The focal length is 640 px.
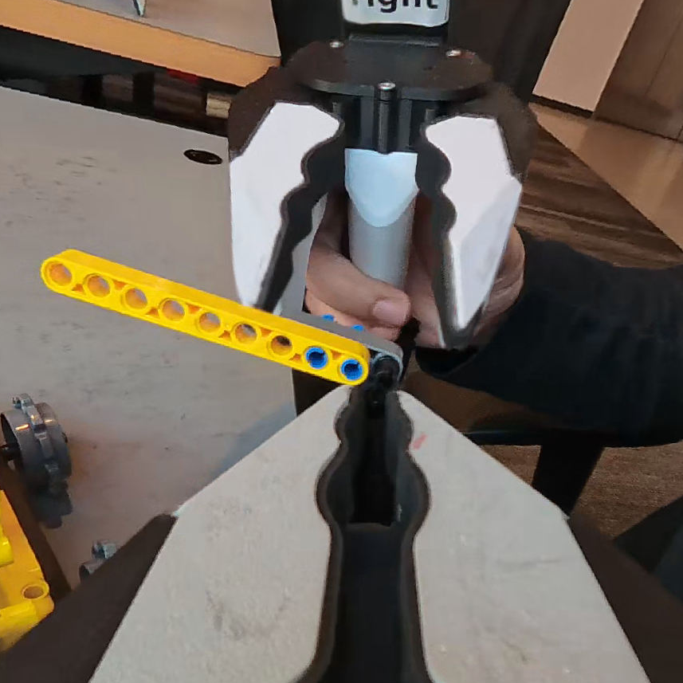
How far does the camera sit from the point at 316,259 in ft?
0.88

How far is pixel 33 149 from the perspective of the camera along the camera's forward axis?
1.826ft

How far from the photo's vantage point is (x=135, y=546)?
88 mm

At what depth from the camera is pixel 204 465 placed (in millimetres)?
286

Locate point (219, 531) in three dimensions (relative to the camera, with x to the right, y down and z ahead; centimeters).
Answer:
(-1.7, 2.8, 9.0)

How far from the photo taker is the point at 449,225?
0.591ft

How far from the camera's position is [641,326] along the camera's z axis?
34.9 cm

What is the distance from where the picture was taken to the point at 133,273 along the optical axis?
0.14 meters

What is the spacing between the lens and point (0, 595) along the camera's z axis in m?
0.16

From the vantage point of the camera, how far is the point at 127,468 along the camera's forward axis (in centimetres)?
27.4
